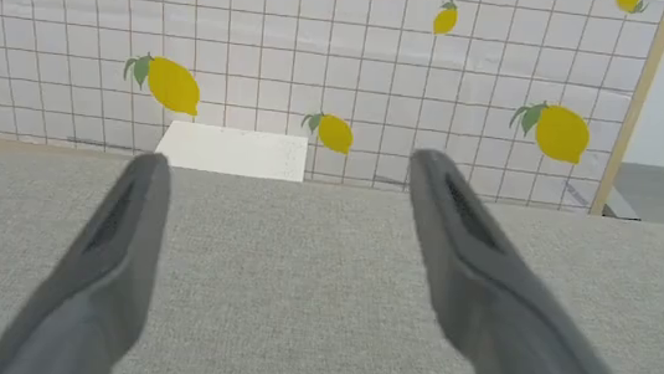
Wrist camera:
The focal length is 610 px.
Q: Which of these two is further from the camera: point (163, 35), point (118, 230)?
A: Point (163, 35).
Q: How far away from the viewer does point (212, 103) sit?
A: Its depth is about 93.3 cm.
Q: Estimate the true distance between point (88, 256) and point (556, 59).
A: About 90.5 cm apart.
Q: Which has more distance from the camera: point (405, 276) or point (570, 351)?
A: I think point (405, 276).
Q: Depth to point (556, 59), please.
A: Somewhere near 89.2 cm.
